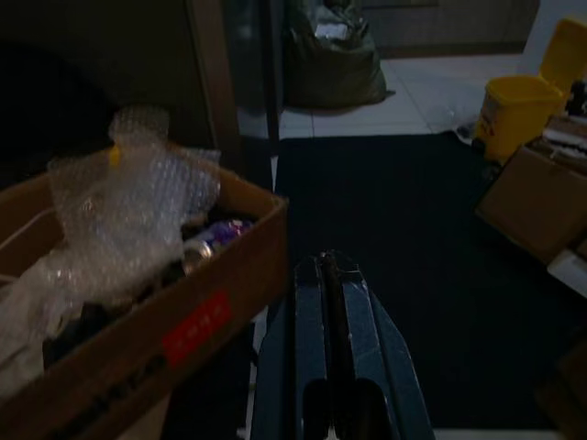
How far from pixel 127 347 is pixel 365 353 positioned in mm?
365

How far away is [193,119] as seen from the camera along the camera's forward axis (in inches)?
28.45

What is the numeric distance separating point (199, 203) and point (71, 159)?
0.22m

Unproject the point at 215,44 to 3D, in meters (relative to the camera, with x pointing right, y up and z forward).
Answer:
(-0.137, 0.293, 0.632)

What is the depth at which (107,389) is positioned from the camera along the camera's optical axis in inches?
14.82

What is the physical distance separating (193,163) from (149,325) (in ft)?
0.85

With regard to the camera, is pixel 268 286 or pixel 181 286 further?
pixel 268 286

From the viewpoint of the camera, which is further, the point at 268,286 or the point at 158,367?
the point at 268,286

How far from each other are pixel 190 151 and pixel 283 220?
199 millimetres

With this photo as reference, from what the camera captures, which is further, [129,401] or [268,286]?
[268,286]

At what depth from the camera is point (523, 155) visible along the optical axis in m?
1.01

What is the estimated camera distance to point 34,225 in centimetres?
49.7

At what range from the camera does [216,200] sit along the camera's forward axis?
55.1cm

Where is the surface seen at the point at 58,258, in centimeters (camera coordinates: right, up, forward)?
(-30.5, -5.2, 47.9)

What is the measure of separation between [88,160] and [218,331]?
12.44 inches

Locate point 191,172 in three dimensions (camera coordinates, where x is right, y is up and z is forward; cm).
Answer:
(-15.0, 6.5, 53.6)

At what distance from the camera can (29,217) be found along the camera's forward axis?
515mm

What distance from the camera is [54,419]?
342 mm

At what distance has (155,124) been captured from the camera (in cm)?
58.6

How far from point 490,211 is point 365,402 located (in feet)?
3.81

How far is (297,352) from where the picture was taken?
0.07 metres
